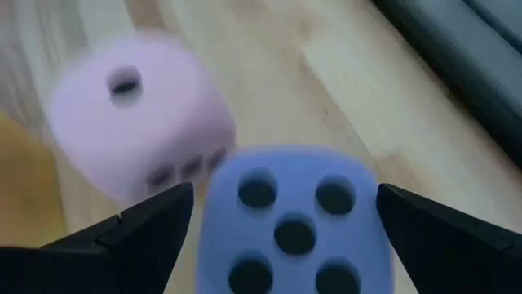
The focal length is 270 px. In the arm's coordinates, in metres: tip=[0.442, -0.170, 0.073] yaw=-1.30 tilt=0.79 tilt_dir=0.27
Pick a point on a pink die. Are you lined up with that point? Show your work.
Pink die: pixel (142, 121)
Where the gripper would land if lowered vertically: (287, 195)
Gap right in the image ≈ -0.068 m
Gap up in the image ≈ 0.035 m
Image right, in the arm's axes = (cos(yaw), sin(yaw)) = (cos(-1.30), sin(-1.30)) = (0.267, -0.964)
Image up, in the arm's axes = (-sin(yaw), cos(yaw)) = (0.964, 0.267)
Move = gap right · image right + gap up · image up = -0.068 · (0.267, -0.964) + 0.035 · (0.964, 0.267) = (0.016, 0.075) m
New position = tip + move = (0.442, -0.170) + (0.016, 0.075) = (0.458, -0.095) m
Distance to move = √(0.016² + 0.075²) = 0.077 m
Lined up (within 0.02 m)? 0.077 ≥ 0.02, so no
